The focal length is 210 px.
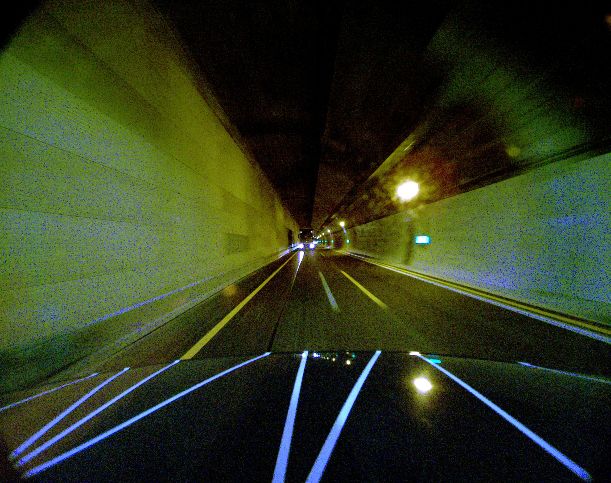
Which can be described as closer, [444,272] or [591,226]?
[591,226]

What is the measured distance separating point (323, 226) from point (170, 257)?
1753 inches

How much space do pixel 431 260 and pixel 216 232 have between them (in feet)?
30.9

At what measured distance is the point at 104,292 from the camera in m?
3.88

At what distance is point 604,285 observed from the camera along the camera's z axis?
14.3 ft

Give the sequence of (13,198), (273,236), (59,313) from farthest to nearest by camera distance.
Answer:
1. (273,236)
2. (59,313)
3. (13,198)

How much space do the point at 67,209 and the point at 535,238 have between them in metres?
9.61

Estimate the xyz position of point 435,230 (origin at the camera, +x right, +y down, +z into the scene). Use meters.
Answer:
(5.69, -0.61, 9.45)

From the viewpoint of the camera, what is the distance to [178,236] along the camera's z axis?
621 centimetres

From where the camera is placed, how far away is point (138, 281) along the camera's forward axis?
184 inches

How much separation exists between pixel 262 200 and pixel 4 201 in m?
16.2

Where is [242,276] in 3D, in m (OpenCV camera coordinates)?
(-2.91, 1.46, 9.72)

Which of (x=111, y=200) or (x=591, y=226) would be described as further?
(x=591, y=226)

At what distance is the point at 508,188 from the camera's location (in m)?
5.80

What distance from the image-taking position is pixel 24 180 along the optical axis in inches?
113

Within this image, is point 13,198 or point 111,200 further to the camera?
point 111,200

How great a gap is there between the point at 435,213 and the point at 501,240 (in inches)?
127

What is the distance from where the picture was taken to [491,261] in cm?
658

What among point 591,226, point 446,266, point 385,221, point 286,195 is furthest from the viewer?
point 286,195

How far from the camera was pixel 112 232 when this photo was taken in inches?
162

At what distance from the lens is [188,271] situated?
21.7ft

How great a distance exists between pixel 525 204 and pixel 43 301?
9756mm

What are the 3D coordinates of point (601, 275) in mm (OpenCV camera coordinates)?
(6091, 644, 4438)
